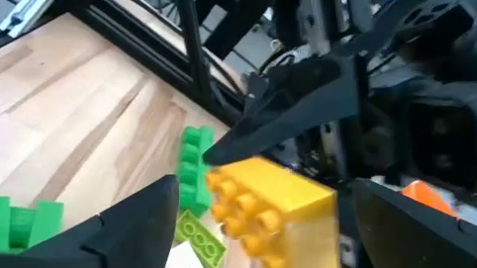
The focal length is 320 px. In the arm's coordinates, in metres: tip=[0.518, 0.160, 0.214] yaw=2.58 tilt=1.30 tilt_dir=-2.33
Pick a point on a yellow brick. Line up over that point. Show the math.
Yellow brick: at (272, 209)
Where the gripper would land: (263, 195)
Gap right in the picture: about 0.002 m
Gap up in the picture: about -0.006 m
Picture right, in the arm's axes = (cos(yaw), sin(yaw)) = (cos(2.58), sin(2.58)) = (-0.846, 0.533)
Picture up, in the arm's axes = (-sin(yaw), cos(yaw)) = (-0.533, -0.846)
Move = gap right * picture right + gap up * picture up = 0.002 * (-0.846, 0.533) + (-0.006) * (-0.533, -0.846) = (0.002, 0.006) m
Target = tip + move = (0.518, 0.160) + (0.002, 0.006) = (0.520, 0.166) m
Distance to move = sqrt(0.002^2 + 0.006^2) = 0.006 m
Lined up already (within 0.02 m)? 0.006 < 0.02, so yes
